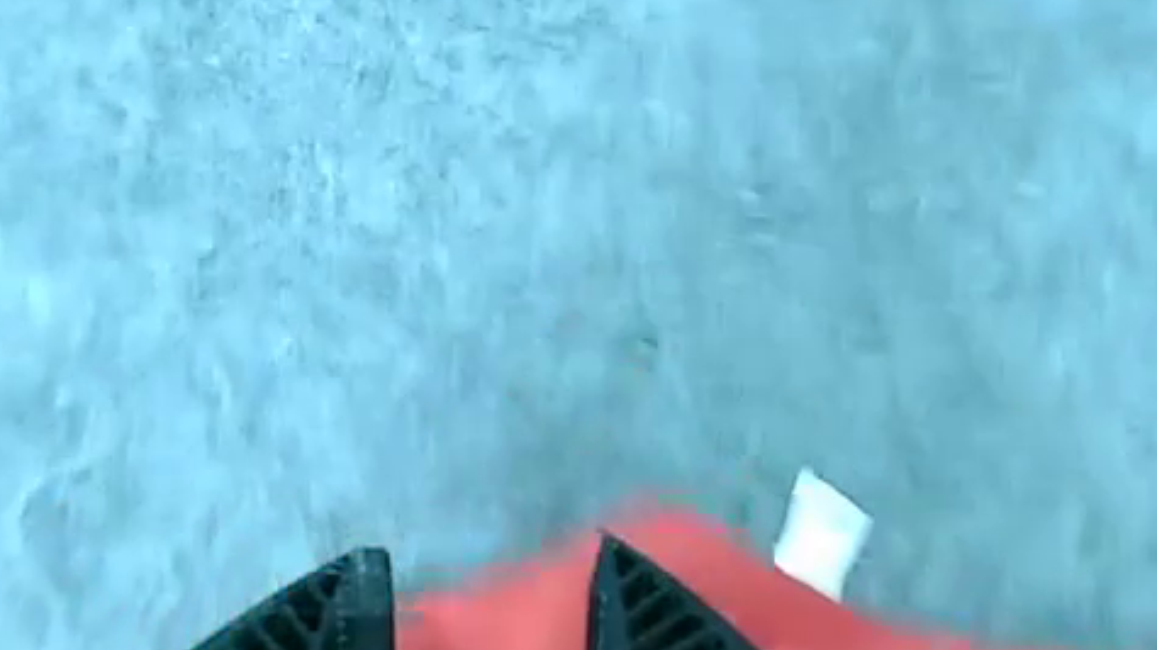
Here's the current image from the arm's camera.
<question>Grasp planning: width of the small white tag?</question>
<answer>Just about 1.3cm.</answer>
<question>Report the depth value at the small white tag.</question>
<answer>Around 17.3cm.</answer>
